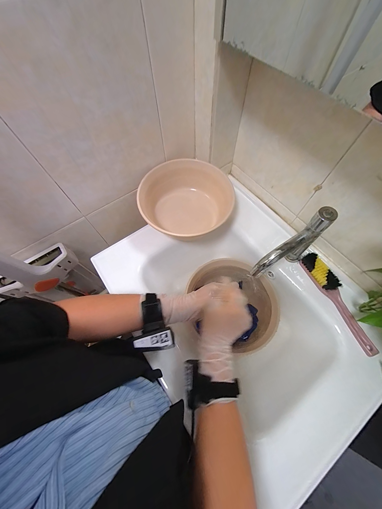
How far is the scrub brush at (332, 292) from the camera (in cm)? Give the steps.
Edges: (306, 255), (378, 353)
Real span parallel to the image plane ≈ 26.5 cm
Apparent span = √((378 − 306)² + (353 − 255)²) = 122 px
Focal length ≈ 190 px
Depth = focal length × real span ÷ apparent span = 190 × 26.5 ÷ 122 = 41.3 cm
